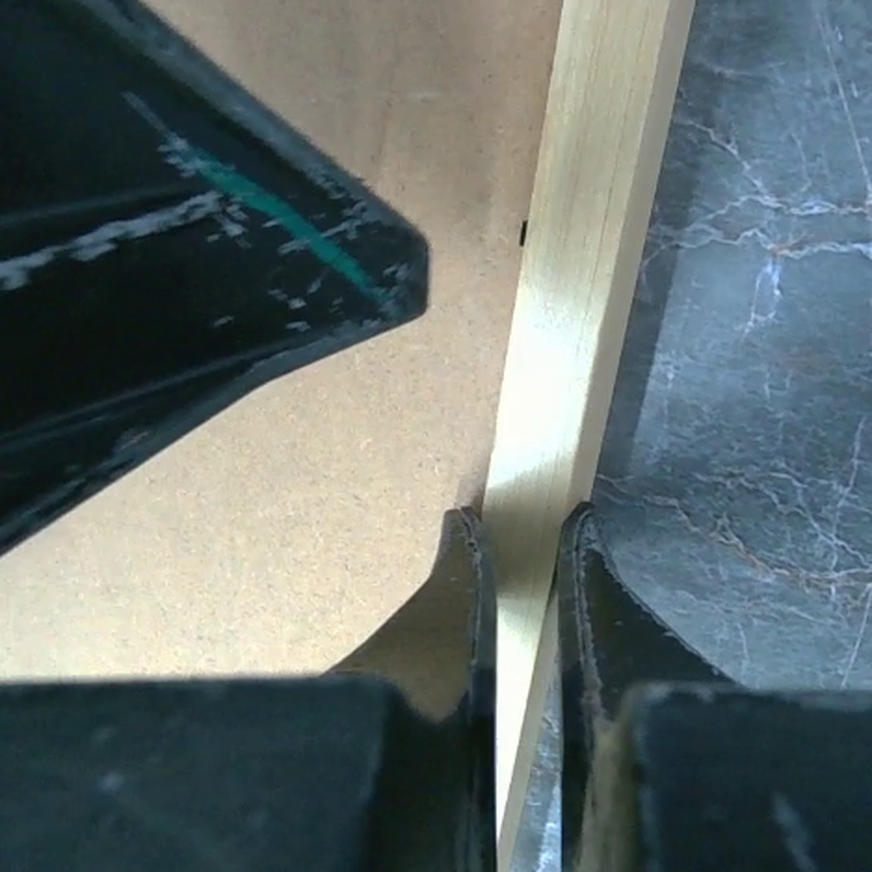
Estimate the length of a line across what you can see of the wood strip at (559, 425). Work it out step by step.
True span ≈ 1.9 cm
Edge pixels: (498, 413), (602, 434)
Span in the image = √((602 - 498)² + (434 - 413)²) = 106 px
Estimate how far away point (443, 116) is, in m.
0.134
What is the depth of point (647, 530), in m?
0.149
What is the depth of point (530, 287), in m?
0.130
